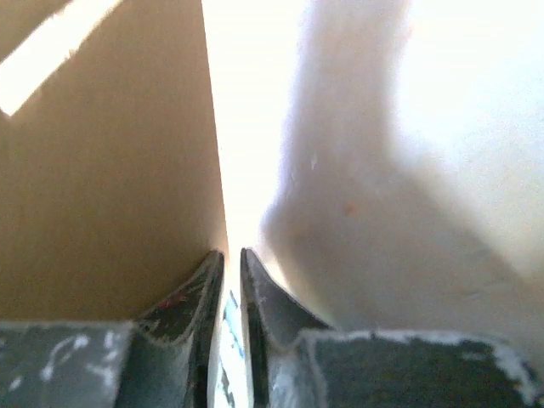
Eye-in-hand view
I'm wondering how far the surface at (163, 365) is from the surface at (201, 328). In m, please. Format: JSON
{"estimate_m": 0.047}

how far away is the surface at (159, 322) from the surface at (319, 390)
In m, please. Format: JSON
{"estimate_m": 0.050}

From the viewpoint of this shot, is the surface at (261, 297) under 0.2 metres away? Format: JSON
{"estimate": true}

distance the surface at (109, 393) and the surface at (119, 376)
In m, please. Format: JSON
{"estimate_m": 0.002}

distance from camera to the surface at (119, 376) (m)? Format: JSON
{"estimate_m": 0.036}

